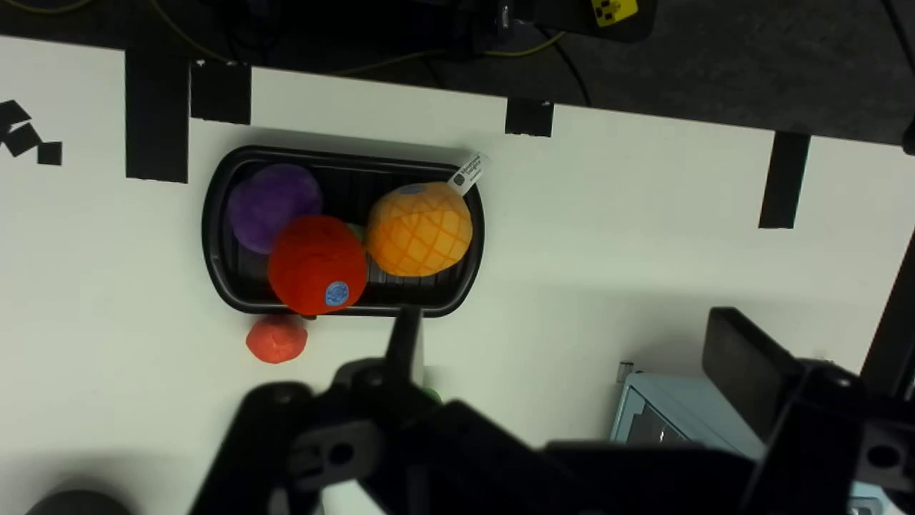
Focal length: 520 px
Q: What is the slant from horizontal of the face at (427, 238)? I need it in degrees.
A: about 1°
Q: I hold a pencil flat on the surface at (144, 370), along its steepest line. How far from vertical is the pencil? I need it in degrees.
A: about 90°
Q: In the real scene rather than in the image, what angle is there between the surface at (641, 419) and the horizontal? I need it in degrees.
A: about 84°
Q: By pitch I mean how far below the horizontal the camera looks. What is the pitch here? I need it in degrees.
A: about 70°
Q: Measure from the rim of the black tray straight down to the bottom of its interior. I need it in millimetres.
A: about 17 millimetres
